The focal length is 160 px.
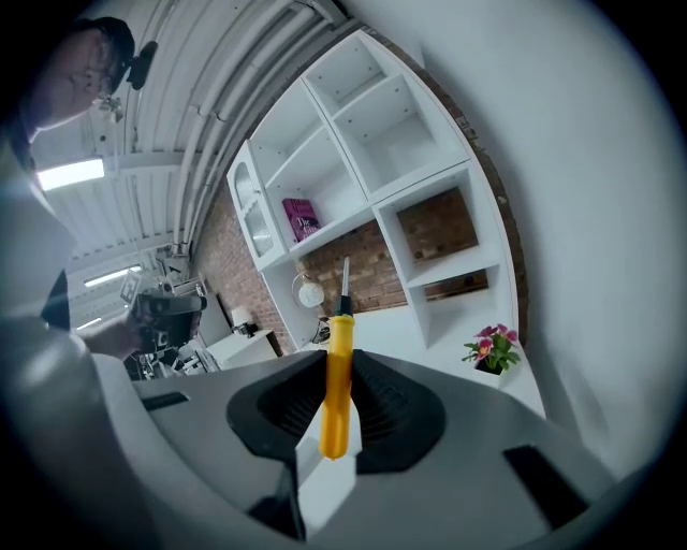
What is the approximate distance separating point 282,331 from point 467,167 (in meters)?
1.787

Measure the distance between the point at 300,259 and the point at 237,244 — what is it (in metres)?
0.958

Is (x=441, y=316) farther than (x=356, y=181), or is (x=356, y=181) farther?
(x=441, y=316)

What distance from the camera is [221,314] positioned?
92.50 inches

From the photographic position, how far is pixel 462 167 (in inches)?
11.60

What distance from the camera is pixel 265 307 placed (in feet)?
5.264

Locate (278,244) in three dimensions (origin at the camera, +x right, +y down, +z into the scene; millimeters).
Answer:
(-288, -139, 683)

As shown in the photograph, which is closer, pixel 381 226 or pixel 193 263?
pixel 381 226

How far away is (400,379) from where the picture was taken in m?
0.068

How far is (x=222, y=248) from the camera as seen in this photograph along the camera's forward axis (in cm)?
179.2

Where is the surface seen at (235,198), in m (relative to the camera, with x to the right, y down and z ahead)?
(-0.633, -0.456, 0.794)

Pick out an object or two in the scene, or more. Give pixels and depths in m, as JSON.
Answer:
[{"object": "round white lamp", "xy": [309, 292], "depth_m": 0.819}]

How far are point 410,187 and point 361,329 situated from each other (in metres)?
0.728

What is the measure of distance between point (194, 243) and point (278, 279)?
3.070m

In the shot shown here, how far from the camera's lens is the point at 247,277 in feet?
5.343

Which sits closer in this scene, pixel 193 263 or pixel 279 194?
pixel 279 194

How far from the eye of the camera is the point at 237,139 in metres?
1.092

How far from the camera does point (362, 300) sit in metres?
0.953
